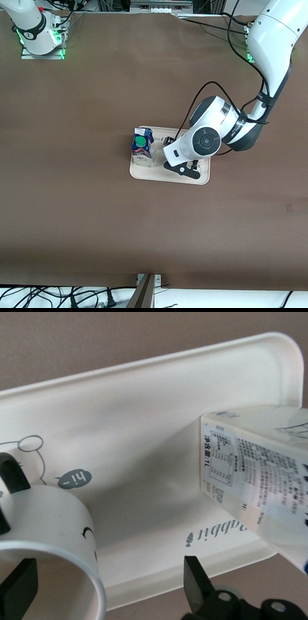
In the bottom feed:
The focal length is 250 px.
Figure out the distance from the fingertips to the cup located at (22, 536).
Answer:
6.3 cm, roughly.
